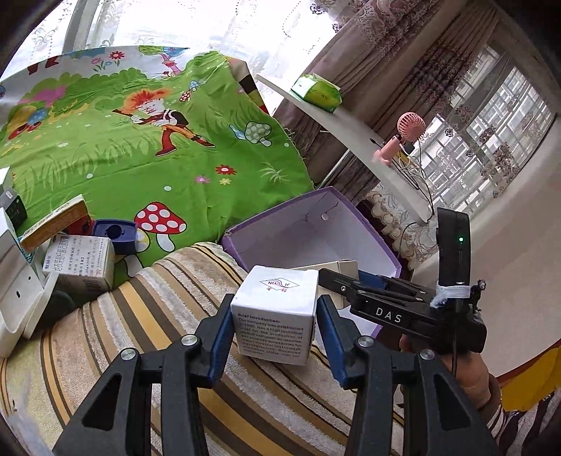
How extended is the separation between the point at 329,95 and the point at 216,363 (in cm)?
71.7

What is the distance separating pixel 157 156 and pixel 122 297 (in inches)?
9.71

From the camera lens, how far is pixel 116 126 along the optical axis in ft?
0.902

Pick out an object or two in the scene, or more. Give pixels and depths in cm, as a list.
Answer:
- green cartoon sheet (140, 158): 26.4 cm
- purple box (309, 232): 51.2 cm
- tan box (337, 268): 22.3 cm
- striped cushion (140, 333): 10.3 cm
- white cube box (277, 312): 9.6 cm
- white shelf (351, 140): 48.6 cm

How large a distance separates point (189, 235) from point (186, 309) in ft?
0.422

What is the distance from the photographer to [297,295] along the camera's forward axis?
10.7 cm

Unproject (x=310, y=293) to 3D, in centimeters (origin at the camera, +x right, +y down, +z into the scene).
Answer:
(1.7, 2.6, 10.8)

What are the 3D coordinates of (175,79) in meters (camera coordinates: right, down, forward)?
(-0.253, -0.408, 0.382)

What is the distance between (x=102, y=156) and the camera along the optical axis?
0.747ft

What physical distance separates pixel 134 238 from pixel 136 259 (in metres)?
0.029

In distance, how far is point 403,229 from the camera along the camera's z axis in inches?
58.90

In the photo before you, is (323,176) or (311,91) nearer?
(311,91)

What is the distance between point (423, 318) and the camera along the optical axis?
0.395 feet

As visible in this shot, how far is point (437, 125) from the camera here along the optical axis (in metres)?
1.154

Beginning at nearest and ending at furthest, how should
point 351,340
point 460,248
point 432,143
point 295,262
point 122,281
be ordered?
point 351,340, point 460,248, point 122,281, point 295,262, point 432,143

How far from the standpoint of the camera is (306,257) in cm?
46.0

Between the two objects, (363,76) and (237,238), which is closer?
(237,238)

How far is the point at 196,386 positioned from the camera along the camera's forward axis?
6.1cm
